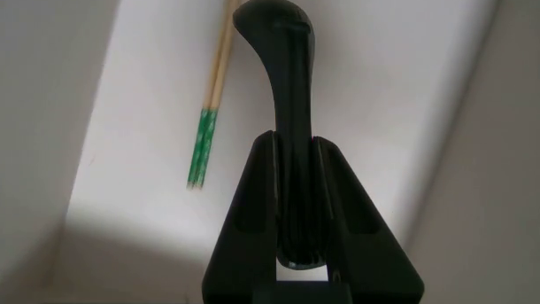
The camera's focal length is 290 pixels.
Query: In this picture, how far from the camera is pixel (x=530, y=106)? Reply in plain English.
Result: The distance between the lens and pixel (x=530, y=106) is 19.3cm.
Query: I'd like to know which is nearer the camera: pixel (x=528, y=220) or pixel (x=187, y=238). Reply in plain English.
Result: Measured from the camera, the closer of pixel (x=528, y=220) and pixel (x=187, y=238) is pixel (x=528, y=220).
Query: From the camera's point of view, is pixel (x=42, y=89) or pixel (x=150, y=174) farther away? Reply in plain English.
Result: Of the two, pixel (x=150, y=174) and pixel (x=42, y=89), the farther is pixel (x=150, y=174).
Query: Say the depth of pixel (x=481, y=125). Reply in plain English.
Result: Pixel (x=481, y=125) is at a depth of 23.3cm.
Query: Tell me the distance from the viewpoint to pixel (x=46, y=222). Reply in plain English.
Result: From the lens, pixel (x=46, y=222) is about 26.1cm away.
Query: Any idea how far pixel (x=528, y=220) is from pixel (x=530, y=106)? Reply in plain English.
Result: A string stretched from pixel (x=528, y=220) to pixel (x=530, y=106) would measure 7.7cm.
